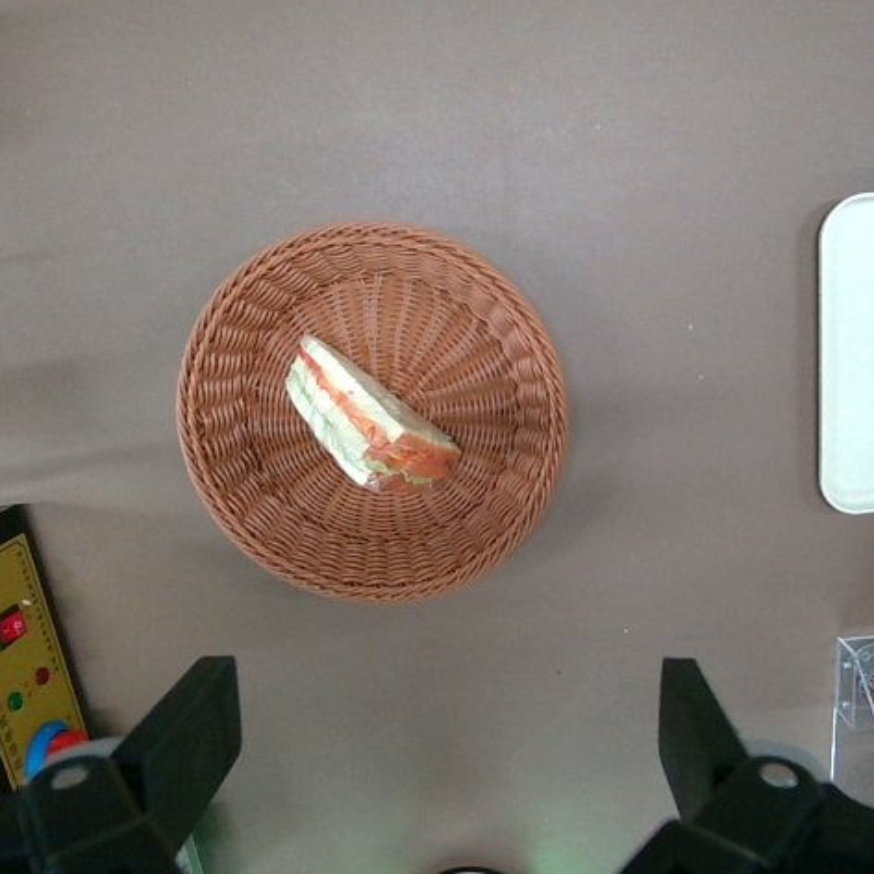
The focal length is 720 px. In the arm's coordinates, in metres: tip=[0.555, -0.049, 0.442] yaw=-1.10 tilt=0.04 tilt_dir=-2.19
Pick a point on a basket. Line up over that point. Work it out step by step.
Basket: at (415, 308)
Spot straight below the gripper: (480, 397)
Gap right in the image ≈ -0.049 m
Gap up in the image ≈ 0.071 m
Image right, in the arm's axes = (cos(yaw), sin(yaw)) = (cos(-1.10), sin(-1.10)) = (0.454, -0.891)
Image up, in the arm's axes = (-sin(yaw), cos(yaw)) = (0.891, 0.454)
Move = gap right × image right + gap up × image up = -0.049 × (0.454, -0.891) + 0.071 × (0.891, 0.454) = (0.041, 0.076) m
New position = tip + move = (0.555, -0.049) + (0.041, 0.076) = (0.596, 0.027) m
Length of the move = √(0.041² + 0.076²) = 0.086 m
Already lined up (within 0.02 m)? 0.086 ≥ 0.02, so no
